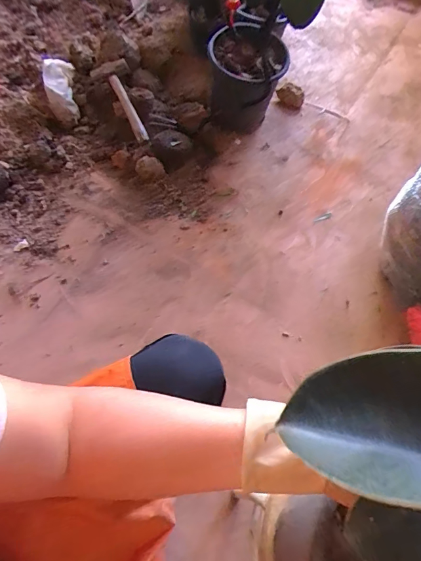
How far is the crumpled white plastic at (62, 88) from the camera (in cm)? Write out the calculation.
Edge pixels: (58, 59), (66, 126)
Actual size ≈ 22.8 cm
Size in pixels = √((66 − 58)² + (126 − 59)²) = 67 px
Focal length ≈ 380 px
Distance from the camera = focal length × actual size ÷ size in pixels = 380 × 22.8 ÷ 67 = 129.3 cm
